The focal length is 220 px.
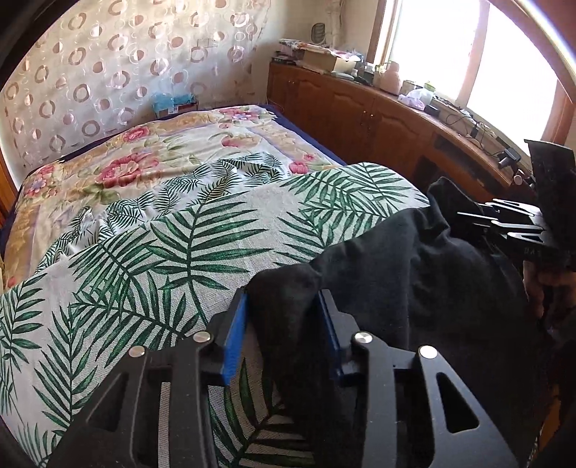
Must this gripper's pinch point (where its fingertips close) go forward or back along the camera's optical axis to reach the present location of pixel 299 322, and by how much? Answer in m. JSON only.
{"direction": "back", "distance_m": 0.021}

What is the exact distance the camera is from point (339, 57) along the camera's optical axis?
1030 millimetres

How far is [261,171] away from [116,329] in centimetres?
58.7

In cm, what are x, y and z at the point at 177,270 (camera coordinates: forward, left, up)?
(13.2, 6.7, -1.8)

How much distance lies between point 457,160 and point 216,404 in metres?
1.192

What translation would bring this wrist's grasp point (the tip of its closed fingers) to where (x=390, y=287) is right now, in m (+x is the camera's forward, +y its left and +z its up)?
(0.001, -0.071, 0.006)

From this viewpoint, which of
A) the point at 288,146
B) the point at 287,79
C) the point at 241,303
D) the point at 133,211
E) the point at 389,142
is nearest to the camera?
the point at 241,303

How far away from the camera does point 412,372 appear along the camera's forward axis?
61mm

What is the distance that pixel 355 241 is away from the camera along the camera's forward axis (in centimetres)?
16.2

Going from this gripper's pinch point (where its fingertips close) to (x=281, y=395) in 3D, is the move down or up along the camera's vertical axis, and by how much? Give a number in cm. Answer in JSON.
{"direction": "down", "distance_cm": 4.3}

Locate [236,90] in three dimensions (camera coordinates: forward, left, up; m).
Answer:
(1.477, 0.371, 1.234)

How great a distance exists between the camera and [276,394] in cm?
9.5

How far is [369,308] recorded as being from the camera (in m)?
0.123

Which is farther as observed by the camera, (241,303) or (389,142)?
(389,142)

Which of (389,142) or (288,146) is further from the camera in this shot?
(389,142)

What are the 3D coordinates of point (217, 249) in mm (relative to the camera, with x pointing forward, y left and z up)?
(146, 44, -5)

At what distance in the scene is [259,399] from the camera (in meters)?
0.092

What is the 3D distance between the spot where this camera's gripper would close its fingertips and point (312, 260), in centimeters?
3.6

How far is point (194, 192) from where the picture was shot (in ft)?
1.742

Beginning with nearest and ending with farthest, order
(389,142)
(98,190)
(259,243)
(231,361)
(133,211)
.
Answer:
1. (231,361)
2. (259,243)
3. (133,211)
4. (98,190)
5. (389,142)

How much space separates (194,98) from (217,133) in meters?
0.859

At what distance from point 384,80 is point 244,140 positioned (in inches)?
42.20

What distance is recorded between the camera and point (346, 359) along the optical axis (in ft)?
0.225

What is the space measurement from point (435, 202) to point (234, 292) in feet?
0.687

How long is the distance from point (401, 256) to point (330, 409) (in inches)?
4.52

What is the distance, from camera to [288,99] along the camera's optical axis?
4.843 ft

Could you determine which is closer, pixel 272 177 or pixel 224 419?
pixel 224 419
